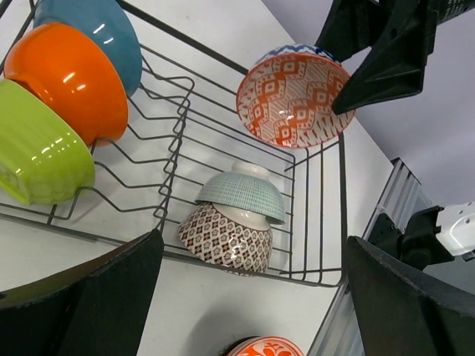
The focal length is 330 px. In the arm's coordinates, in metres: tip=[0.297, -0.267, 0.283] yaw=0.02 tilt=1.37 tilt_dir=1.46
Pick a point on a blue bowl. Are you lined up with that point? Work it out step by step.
Blue bowl: pixel (101, 18)
Spot straight below the gripper: (125, 306)
Offset right in the image ~ -0.096 m
Offset up in the image ~ 0.229 m
Image right, in the arm's axes = (cos(yaw), sin(yaw)) = (cos(0.02), sin(0.02)) = (1.000, 0.020)
Image up, in the arm's axes = (-sin(yaw), cos(yaw)) = (-0.020, 1.000)
Move = offset right * image right + offset up * image up = -0.096 * (1.000, 0.020) + 0.229 * (-0.020, 1.000) = (-0.101, 0.227) m
Target = tip + move = (0.297, -0.267) + (-0.101, 0.227) = (0.196, -0.040) m
Distance to move = sqrt((-0.101)**2 + 0.227**2) = 0.248 m
Lined up (within 0.02 m)? 0.248 >= 0.02, so no
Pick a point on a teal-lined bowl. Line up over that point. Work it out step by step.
Teal-lined bowl: pixel (244, 187)
Spot straight below the gripper: (125, 306)
Offset right in the image ~ 0.075 m
Offset up in the image ~ 0.118 m
Image right, in the arm's axes = (cos(yaw), sin(yaw)) = (cos(0.02), sin(0.02)) = (1.000, 0.020)
Image up, in the arm's axes = (-sin(yaw), cos(yaw)) = (-0.020, 1.000)
Move = offset right * image right + offset up * image up = 0.075 * (1.000, 0.020) + 0.118 * (-0.020, 1.000) = (0.073, 0.119) m
Target = tip + move = (0.297, -0.267) + (0.073, 0.119) = (0.370, -0.148) m
Distance to move = sqrt(0.073**2 + 0.119**2) = 0.140 m
Lined up already (within 0.02 m)? 0.140 >= 0.02, so no
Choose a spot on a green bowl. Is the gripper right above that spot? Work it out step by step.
Green bowl: pixel (47, 163)
Spot straight below the gripper: (125, 306)
Offset right in the image ~ -0.099 m
Offset up in the image ~ 0.084 m
Image right, in the arm's axes = (cos(yaw), sin(yaw)) = (cos(0.02), sin(0.02)) = (1.000, 0.020)
Image up, in the arm's axes = (-sin(yaw), cos(yaw)) = (-0.020, 1.000)
Move = offset right * image right + offset up * image up = -0.099 * (1.000, 0.020) + 0.084 * (-0.020, 1.000) = (-0.101, 0.082) m
Target = tip + move = (0.297, -0.267) + (-0.101, 0.082) = (0.196, -0.185) m
Distance to move = sqrt((-0.101)**2 + 0.082**2) = 0.130 m
Lined up (within 0.02 m)? 0.130 >= 0.02, so no
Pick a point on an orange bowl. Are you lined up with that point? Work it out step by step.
Orange bowl: pixel (54, 62)
Spot straight below the gripper: (125, 306)
Offset right in the image ~ -0.117 m
Offset up in the image ~ 0.167 m
Image right, in the arm's axes = (cos(yaw), sin(yaw)) = (cos(0.02), sin(0.02)) = (1.000, 0.020)
Image up, in the arm's axes = (-sin(yaw), cos(yaw)) = (-0.020, 1.000)
Move = offset right * image right + offset up * image up = -0.117 * (1.000, 0.020) + 0.167 * (-0.020, 1.000) = (-0.120, 0.165) m
Target = tip + move = (0.297, -0.267) + (-0.120, 0.165) = (0.177, -0.102) m
Distance to move = sqrt((-0.120)**2 + 0.165**2) = 0.204 m
Lined up (within 0.02 m)? 0.204 >= 0.02, so no
